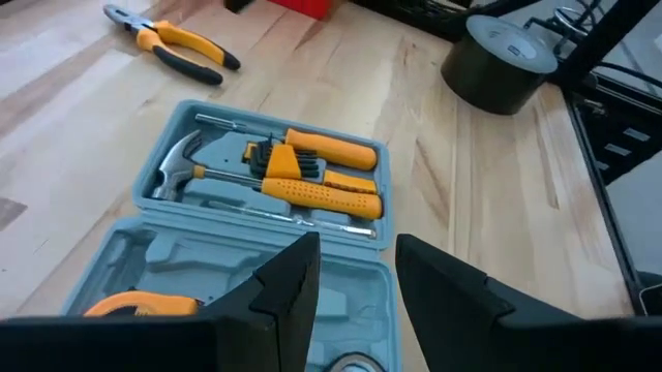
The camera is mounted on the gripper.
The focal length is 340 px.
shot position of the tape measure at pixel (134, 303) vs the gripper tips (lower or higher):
Lower.
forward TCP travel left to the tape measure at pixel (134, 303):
63 mm.
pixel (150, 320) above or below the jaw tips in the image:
Below.
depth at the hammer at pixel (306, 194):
281 mm.
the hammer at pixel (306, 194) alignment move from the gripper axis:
34 mm left, 45 mm down.
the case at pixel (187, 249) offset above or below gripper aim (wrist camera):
63 mm down.
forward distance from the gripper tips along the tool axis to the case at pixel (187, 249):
107 mm.
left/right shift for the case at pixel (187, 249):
112 mm left.
